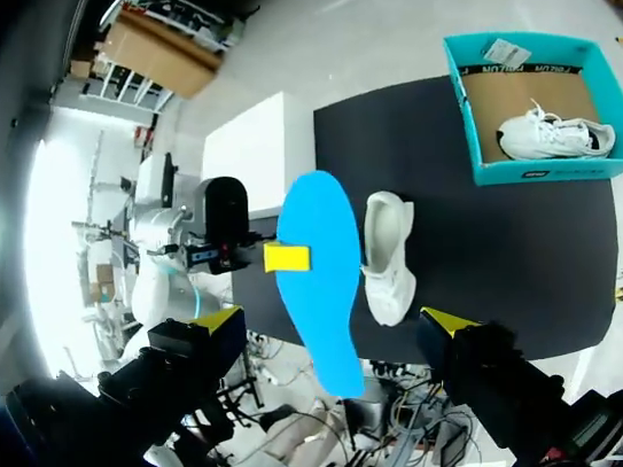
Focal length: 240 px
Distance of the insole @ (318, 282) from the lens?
219 millimetres
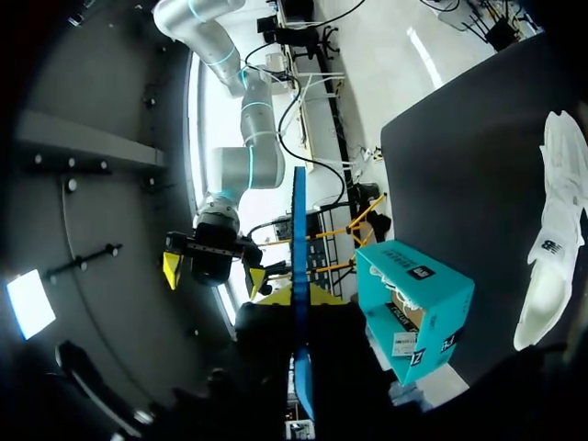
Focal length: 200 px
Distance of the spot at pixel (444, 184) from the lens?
347 millimetres
